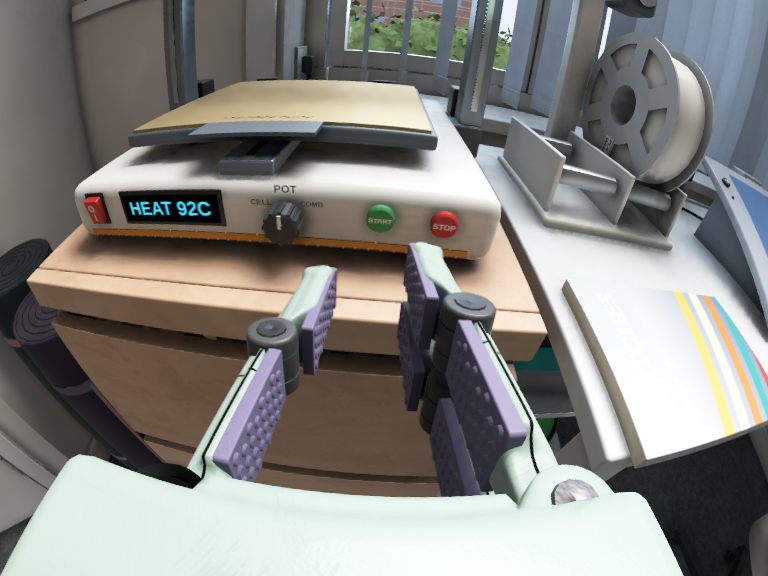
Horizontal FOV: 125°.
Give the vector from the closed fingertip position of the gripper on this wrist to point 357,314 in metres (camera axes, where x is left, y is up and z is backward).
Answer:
(0.009, -0.007, -0.070)

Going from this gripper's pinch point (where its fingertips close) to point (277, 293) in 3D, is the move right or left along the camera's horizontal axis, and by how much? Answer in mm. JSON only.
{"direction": "left", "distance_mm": 59}

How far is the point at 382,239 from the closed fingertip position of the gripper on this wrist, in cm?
10.4

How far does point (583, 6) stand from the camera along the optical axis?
1.035ft

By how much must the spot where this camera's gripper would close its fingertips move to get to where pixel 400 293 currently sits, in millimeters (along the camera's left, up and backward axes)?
(-16, 5, -87)

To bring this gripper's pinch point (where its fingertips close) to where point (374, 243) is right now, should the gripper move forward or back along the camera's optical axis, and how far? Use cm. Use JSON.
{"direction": "forward", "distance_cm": 9.7}

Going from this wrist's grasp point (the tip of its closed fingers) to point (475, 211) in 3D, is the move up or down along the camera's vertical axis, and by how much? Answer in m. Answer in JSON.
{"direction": "up", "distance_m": 0.056}

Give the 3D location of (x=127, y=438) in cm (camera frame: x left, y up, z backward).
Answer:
(44.3, -26.0, -45.3)

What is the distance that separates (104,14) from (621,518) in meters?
0.968

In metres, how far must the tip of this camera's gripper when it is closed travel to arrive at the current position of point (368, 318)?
0.069

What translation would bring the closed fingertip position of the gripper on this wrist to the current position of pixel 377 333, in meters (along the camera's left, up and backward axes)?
(-0.002, -0.018, -0.074)

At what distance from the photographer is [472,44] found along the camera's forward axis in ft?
1.054

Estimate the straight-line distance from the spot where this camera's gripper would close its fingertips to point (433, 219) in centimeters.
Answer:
10.2

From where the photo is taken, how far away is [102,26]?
43.2cm

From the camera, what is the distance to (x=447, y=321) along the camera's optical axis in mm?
89

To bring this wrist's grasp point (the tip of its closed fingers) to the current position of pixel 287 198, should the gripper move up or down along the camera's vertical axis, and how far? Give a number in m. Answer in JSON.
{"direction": "up", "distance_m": 0.064}

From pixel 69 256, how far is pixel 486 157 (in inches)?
20.85

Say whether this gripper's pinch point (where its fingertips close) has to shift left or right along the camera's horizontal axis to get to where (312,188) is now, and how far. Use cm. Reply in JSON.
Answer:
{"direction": "left", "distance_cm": 3.8}

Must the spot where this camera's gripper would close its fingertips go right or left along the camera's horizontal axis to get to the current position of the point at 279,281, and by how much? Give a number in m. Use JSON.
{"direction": "left", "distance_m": 0.060}

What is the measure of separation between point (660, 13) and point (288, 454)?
3.413ft
